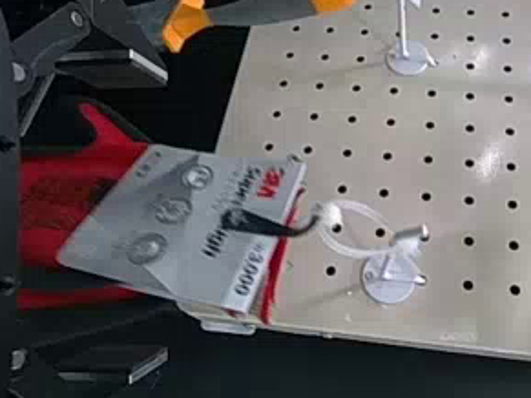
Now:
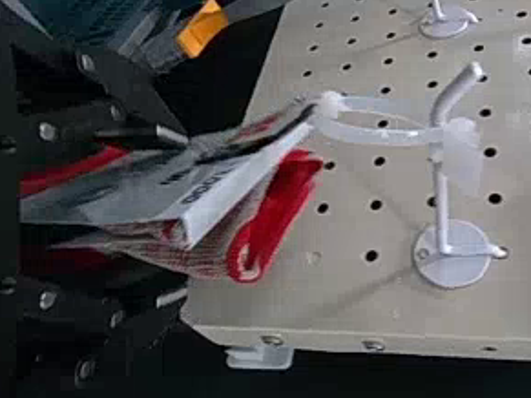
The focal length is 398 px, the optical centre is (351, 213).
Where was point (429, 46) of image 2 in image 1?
[392, 81]
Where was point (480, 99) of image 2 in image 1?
[426, 143]
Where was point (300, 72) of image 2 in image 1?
[276, 80]
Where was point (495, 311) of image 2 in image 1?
[412, 321]
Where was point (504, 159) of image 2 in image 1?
[435, 203]
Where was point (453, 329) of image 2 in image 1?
[383, 331]
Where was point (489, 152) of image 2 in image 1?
[426, 196]
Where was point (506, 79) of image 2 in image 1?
[448, 130]
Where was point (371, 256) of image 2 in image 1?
[330, 271]
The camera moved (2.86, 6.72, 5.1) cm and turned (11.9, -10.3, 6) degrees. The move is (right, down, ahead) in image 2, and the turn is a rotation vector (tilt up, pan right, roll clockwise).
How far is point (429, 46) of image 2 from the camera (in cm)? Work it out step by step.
Match in image 1: (392, 81)
Lens distortion: small
Corrected for the turn = (392, 81) rotated by (-11.9, 10.3, -6) degrees = (453, 158)
Parallax in y = 158 − 46 = 112 px
Pixels from centre = 158 − 213 = -55 px
Depth = (focal length × move down − pixels from centre × move ahead) / parallax = (398 × 6.72 − (-55) × 5.1) / 112 = (2674.56 − (-280.5)) / 112 = 2955.06 / 112 = 26.4 cm
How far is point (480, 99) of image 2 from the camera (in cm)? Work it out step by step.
Match in image 1: (426, 143)
Lens distortion: small
Corrected for the turn = (426, 143) rotated by (-11.9, 10.3, -6) degrees = (498, 214)
Parallax in y = 214 − 99 = 115 px
Pixels from centre = 214 − 213 = 1 px
Depth = (focal length × move down − pixels from centre × move ahead) / parallax = (398 × 6.72 − 1 × 5.1) / 115 = (2674.56 − 5.1) / 115 = 2669.46 / 115 = 23.2 cm
